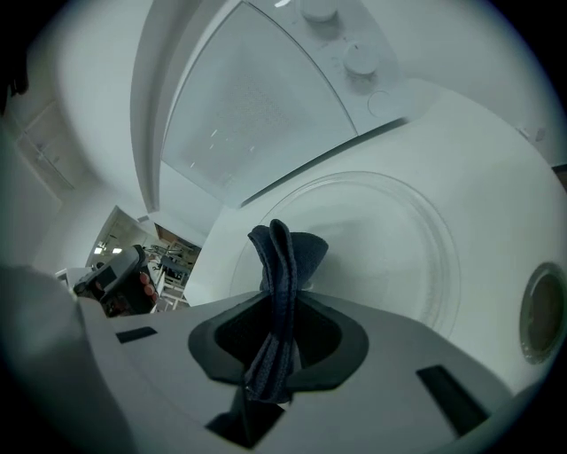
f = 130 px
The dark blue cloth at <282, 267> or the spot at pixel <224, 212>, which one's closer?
Looks like the dark blue cloth at <282, 267>.

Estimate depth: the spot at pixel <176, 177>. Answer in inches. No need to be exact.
I'd say 40 inches.

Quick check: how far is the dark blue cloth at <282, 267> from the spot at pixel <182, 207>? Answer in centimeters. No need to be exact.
Around 199 centimeters, point to point.

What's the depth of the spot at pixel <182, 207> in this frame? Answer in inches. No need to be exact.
Its depth is about 61 inches.

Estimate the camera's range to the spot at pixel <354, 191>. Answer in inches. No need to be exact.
It's about 6 inches away.

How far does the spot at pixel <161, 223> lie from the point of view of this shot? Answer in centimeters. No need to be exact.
264 centimeters.

